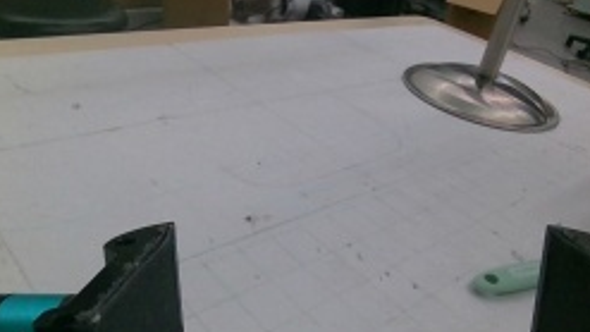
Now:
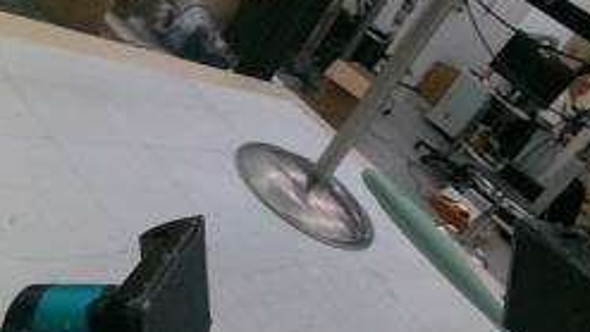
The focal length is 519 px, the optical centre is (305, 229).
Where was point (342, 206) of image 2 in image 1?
[518, 97]
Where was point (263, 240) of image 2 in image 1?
[455, 139]
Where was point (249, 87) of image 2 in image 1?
[391, 23]
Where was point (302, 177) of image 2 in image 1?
[470, 82]
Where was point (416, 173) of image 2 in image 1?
[576, 71]
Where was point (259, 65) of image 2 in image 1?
[383, 11]
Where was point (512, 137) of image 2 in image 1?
out of view
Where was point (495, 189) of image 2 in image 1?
out of view
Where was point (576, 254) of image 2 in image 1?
on the gripper
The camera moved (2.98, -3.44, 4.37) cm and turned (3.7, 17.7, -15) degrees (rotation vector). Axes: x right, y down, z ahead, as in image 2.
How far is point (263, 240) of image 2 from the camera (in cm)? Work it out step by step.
Match in image 1: (455, 139)
Lens distortion: small
With the camera's turn undone = (455, 139) rotated by (-3.7, -17.7, 15) degrees = (305, 196)
Parallax in y = 196 - 240 = -44 px
Pixels from centre = 196 - 229 = -33 px
Depth = (focal length · move down - pixels from centre · move ahead) / parallax = (519 · (-3.44) - (-33) · 4.37) / (-44) = (-1785.36 - (-144.21)) / (-44) = -1641.15 / (-44) = 37.3 cm
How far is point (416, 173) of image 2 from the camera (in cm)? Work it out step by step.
Match in image 1: (576, 71)
Lens distortion: small
With the camera's turn undone = (576, 71) rotated by (-3.7, -17.7, 15) degrees = (417, 168)
Parallax in y = 168 - 173 = -5 px, too small to triangulate
Depth ≈ 323.6 cm
